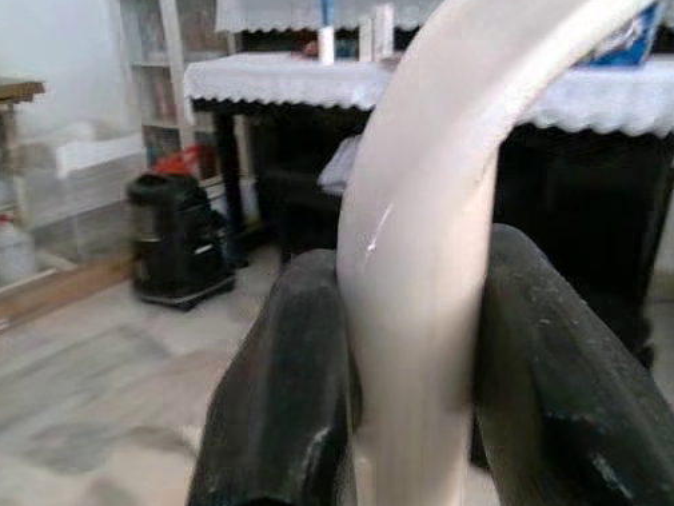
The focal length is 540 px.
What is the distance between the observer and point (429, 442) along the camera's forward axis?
86 millimetres

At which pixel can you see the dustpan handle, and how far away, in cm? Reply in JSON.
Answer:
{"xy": [439, 247], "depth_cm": 6.8}

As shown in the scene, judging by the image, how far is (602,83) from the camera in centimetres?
110.5

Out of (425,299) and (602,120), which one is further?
(602,120)

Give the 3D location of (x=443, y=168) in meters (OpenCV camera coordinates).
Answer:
(0.013, -0.010, 0.064)

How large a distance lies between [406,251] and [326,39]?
1.582m

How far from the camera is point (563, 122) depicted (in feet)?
3.769

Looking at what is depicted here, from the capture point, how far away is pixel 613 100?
109.8 centimetres

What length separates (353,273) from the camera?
7.4cm

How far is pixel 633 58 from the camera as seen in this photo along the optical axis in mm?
1131

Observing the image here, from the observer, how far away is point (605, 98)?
3.628 ft

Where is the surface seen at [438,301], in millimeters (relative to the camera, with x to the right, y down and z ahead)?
(13, 6, 72)

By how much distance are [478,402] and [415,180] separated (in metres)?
0.036

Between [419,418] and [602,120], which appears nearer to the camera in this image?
[419,418]

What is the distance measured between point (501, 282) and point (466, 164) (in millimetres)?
18

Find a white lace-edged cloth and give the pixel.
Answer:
(306, 80)

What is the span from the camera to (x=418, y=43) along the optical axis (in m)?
0.071
